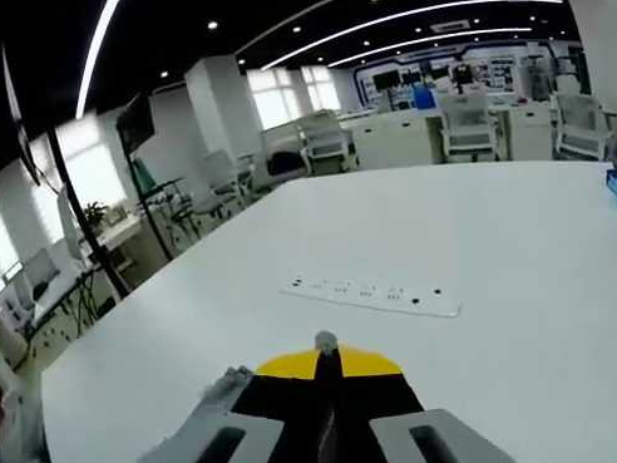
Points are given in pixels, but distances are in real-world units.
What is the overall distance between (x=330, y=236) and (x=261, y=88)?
229.71 inches

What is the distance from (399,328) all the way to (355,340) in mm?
55

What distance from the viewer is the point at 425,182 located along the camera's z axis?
66.3 centimetres

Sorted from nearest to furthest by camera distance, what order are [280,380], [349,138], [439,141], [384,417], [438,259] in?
[384,417] < [280,380] < [438,259] < [439,141] < [349,138]

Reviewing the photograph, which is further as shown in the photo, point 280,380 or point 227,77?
point 227,77

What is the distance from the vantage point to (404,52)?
17.406ft

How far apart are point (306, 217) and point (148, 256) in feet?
9.121

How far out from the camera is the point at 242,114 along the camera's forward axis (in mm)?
4270

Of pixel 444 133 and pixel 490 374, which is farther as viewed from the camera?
pixel 444 133

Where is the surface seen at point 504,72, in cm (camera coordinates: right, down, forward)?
(469.5, -388.2, 421.2)

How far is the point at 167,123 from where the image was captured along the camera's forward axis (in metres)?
4.181

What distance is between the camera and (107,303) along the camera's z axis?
1.747m

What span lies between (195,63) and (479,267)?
505.6 centimetres

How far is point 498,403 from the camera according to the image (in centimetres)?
15.5

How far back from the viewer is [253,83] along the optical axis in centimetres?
516.3

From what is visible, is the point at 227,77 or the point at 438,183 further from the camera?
the point at 227,77

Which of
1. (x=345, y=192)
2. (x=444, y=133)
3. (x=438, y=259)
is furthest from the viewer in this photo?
(x=444, y=133)

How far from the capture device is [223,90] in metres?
3.944

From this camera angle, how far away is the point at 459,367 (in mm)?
211

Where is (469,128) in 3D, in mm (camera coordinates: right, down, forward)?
(1456, -941, 1962)

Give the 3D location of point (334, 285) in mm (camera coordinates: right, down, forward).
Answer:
(40, 85, 410)

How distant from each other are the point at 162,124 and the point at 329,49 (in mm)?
4207

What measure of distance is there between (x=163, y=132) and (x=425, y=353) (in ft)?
17.021
